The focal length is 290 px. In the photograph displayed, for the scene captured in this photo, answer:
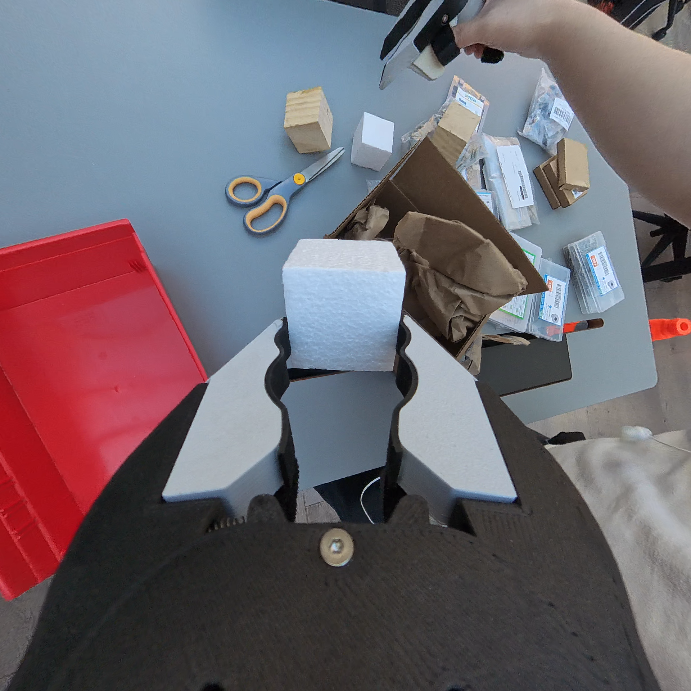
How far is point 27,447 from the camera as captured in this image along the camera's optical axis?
312mm

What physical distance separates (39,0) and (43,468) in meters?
0.556

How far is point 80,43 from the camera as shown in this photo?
362 millimetres

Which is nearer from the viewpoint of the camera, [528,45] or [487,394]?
[487,394]

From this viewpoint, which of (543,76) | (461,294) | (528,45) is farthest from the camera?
(543,76)

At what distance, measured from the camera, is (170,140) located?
0.389 m

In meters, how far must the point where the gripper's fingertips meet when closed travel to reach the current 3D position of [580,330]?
0.674

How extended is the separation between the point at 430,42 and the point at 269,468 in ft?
1.555

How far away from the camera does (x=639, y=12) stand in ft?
5.653

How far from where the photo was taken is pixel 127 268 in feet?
1.163

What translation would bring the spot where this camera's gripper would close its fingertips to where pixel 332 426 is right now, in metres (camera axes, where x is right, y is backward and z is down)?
(-0.019, -0.286, 0.137)

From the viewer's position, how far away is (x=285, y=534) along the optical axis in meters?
0.052

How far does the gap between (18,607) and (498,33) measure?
1748 millimetres

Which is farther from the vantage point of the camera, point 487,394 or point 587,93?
point 587,93

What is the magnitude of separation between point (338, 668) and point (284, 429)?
46mm

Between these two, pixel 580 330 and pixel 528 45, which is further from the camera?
pixel 580 330

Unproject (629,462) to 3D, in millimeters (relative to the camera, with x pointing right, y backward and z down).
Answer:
(274, -280, 113)

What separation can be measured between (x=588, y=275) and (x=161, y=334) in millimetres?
760

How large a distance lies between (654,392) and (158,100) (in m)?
2.742

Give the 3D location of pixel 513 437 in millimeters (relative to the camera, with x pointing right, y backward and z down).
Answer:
(43, -74, 24)

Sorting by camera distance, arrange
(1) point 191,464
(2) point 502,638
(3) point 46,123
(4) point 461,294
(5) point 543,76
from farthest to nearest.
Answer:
1. (5) point 543,76
2. (3) point 46,123
3. (4) point 461,294
4. (1) point 191,464
5. (2) point 502,638

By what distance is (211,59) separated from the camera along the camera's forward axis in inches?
16.10

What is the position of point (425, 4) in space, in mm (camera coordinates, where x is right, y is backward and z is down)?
(94, -341, -402)

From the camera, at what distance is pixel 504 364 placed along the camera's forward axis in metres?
0.544

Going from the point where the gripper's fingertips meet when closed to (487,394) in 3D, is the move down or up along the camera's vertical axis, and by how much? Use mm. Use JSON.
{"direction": "down", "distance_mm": 29}

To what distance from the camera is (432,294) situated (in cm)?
32.2

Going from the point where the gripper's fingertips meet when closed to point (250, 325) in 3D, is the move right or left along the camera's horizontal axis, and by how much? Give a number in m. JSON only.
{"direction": "left", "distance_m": 0.134}
